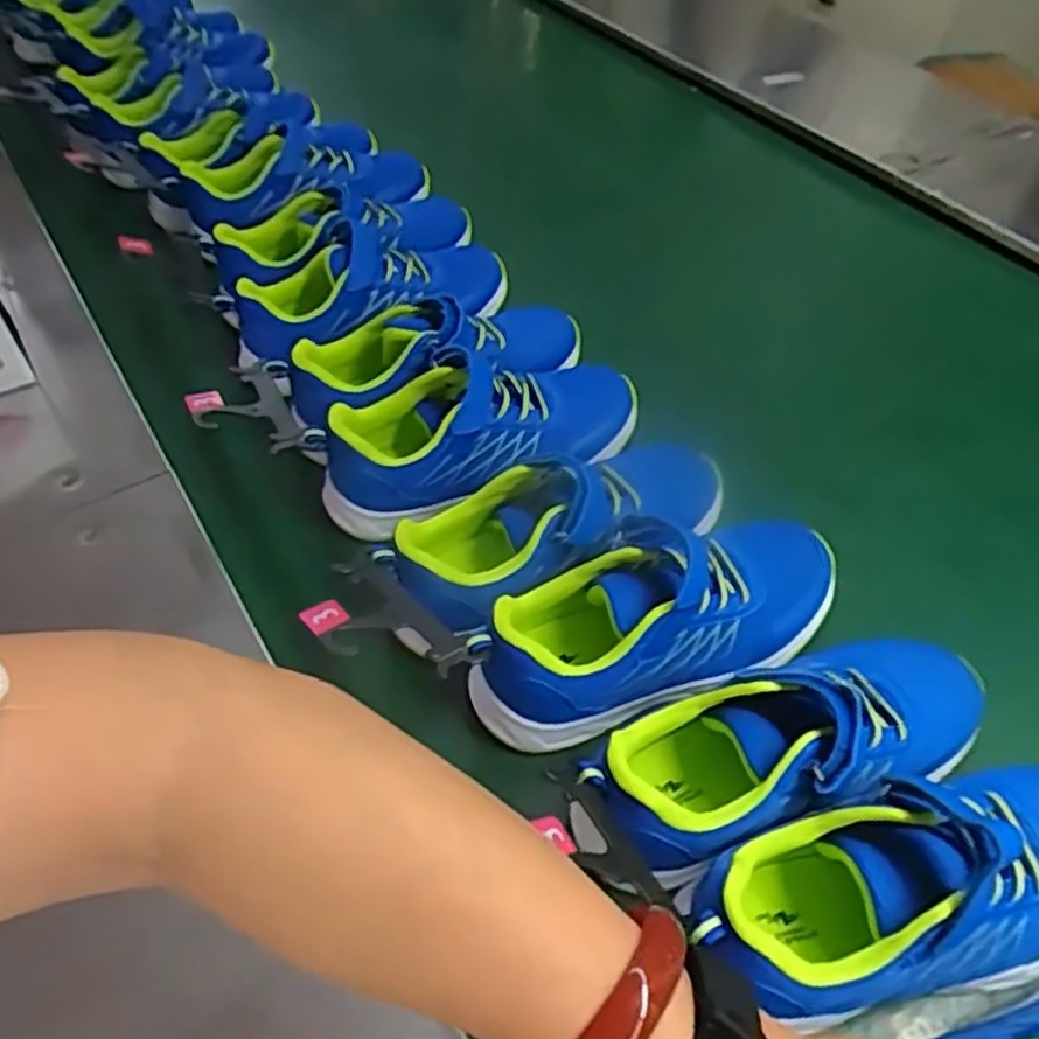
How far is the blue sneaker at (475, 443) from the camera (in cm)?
59.3
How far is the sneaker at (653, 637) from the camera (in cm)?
49.0
